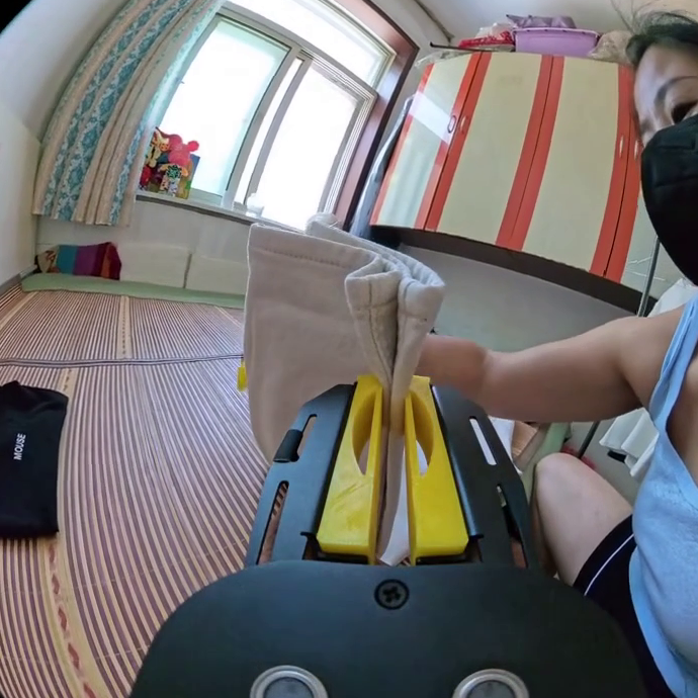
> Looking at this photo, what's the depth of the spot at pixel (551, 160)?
Approximately 134 cm.
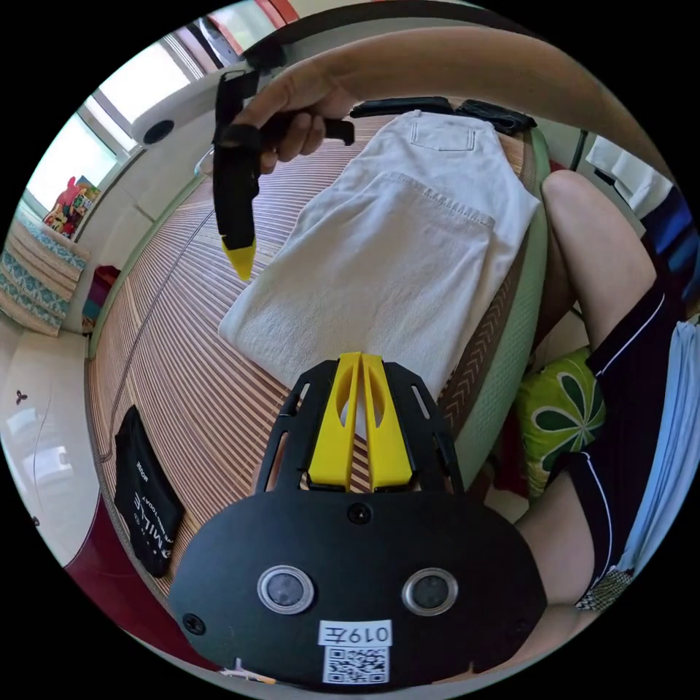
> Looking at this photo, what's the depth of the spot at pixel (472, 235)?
Approximately 26 cm.
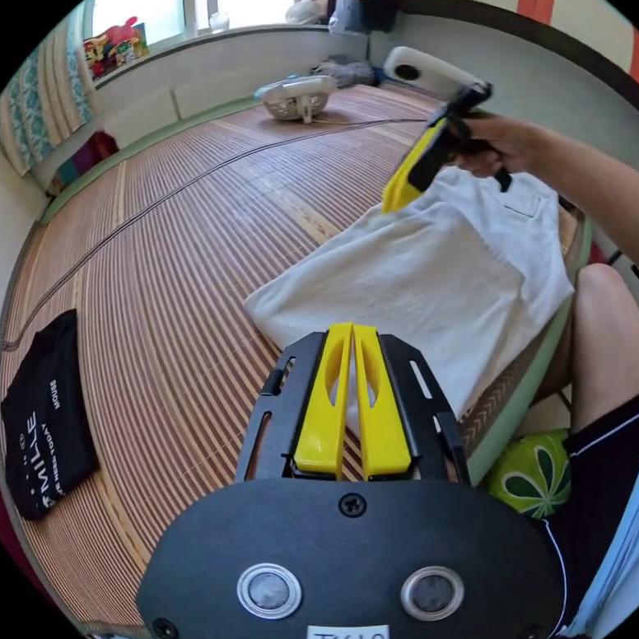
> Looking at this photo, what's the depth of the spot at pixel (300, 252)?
Approximately 40 cm.
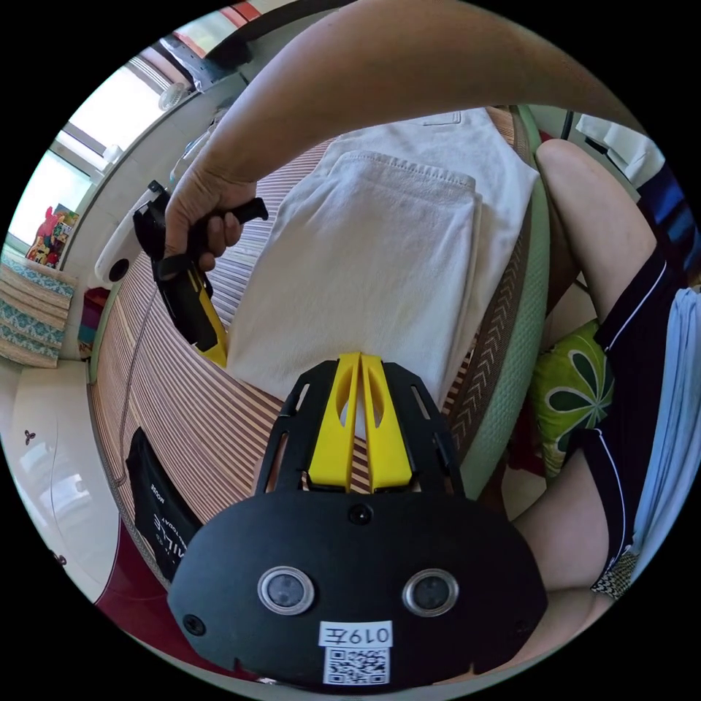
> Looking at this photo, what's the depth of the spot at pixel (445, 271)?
Approximately 22 cm.
